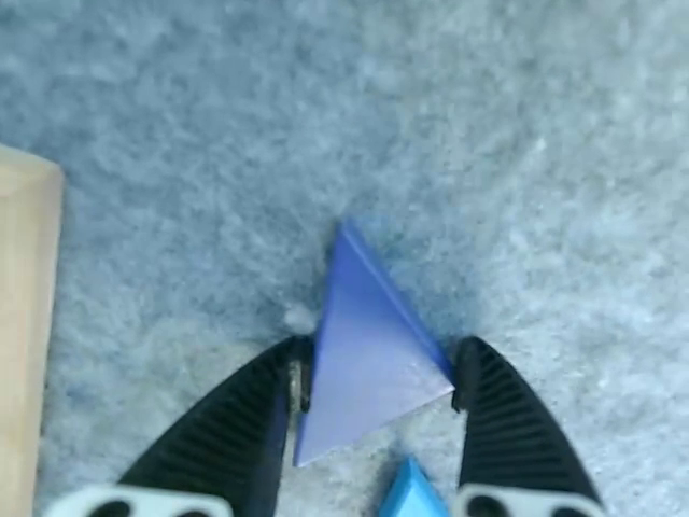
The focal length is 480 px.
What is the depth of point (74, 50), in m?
0.090
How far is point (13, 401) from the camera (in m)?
0.115
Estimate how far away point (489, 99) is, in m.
0.092
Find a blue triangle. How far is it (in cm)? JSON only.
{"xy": [367, 344], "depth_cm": 10.6}
